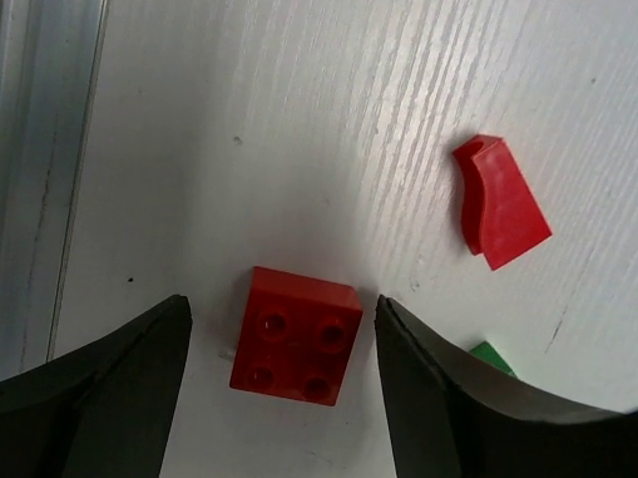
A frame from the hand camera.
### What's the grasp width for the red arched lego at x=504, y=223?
0.8 inches

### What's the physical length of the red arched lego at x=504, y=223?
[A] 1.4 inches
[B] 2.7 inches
[A] 1.4 inches

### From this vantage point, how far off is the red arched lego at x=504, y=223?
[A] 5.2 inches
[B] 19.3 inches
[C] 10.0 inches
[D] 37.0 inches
[A] 5.2 inches

